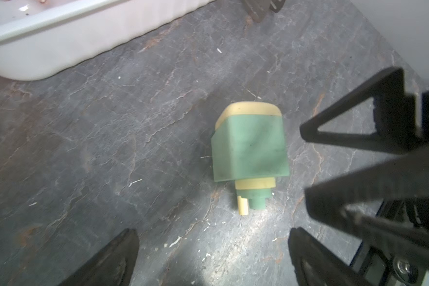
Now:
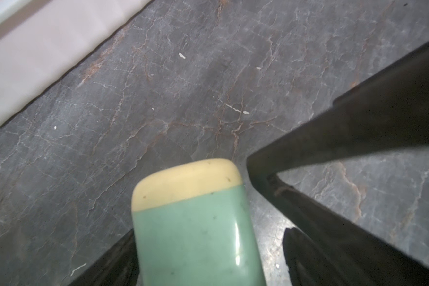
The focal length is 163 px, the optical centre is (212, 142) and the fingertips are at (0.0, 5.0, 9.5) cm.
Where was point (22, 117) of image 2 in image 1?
[90, 63]
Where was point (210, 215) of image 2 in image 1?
[269, 124]
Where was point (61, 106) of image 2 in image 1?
[125, 63]
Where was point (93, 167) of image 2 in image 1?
[150, 112]
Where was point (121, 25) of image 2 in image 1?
[178, 17]
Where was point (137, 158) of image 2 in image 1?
[184, 112]
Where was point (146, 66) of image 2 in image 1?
[193, 51]
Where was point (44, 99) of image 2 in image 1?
[110, 54]
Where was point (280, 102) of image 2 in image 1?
[280, 96]
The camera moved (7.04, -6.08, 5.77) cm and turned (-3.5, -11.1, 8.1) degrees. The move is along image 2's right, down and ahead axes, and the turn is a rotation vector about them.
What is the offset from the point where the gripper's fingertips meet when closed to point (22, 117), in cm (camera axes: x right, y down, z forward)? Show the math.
Match in image 1: (90, 63)
Lens distortion: small
With the camera's turn undone = (90, 63) rotated by (3.5, 11.1, -8.1) degrees = (122, 75)
Parallax in x = 122 − 22 = 100 px
Pixels from centre = 122 − 212 = -90 px
Depth = (focal length × move right − pixels from centre × move ahead) / parallax = (163 × 7.04 − (-90) × 5.77) / 100 = (1147.52 − (-519.3)) / 100 = 1666.82 / 100 = 16.7 cm
Right of the camera = (x − centre x) × depth / focal length = (22 − 212) × 16.7 / 163 = -19.5 cm
Down from the camera = (y − centre y) × depth / focal length = (117 − 142) × 16.7 / 163 = -2.6 cm
From the fingertips = (right, down, depth) − fingertips = (-19.5, -2.6, 16.7) − (0.0, 5.0, 9.5) = (-19.5, -7.6, 7.2) cm
Would closing now pinch that exact spot? no
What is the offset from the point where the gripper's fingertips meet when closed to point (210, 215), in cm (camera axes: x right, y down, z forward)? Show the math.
Match in image 1: (269, 124)
Lens distortion: small
With the camera's turn undone = (269, 124) rotated by (3.5, 11.1, -8.1) degrees = (304, 101)
Parallax in y = 101 − 215 = -114 px
Pixels from centre = 101 − 142 = -41 px
Depth = (focal length × move down − pixels from centre × move ahead) / parallax = (163 × (-6.08) − (-41) × 5.77) / (-114) = (-991.04 − (-236.57)) / (-114) = -754.47 / (-114) = 6.6 cm
Right of the camera ≈ -0.1 cm
Down from the camera ≈ 2.8 cm
From the fingertips = (right, down, depth) − fingertips = (-0.1, 2.8, 6.6) − (0.0, 5.0, 9.5) = (-0.1, -2.2, -2.9) cm
Would closing now pinch that exact spot? no
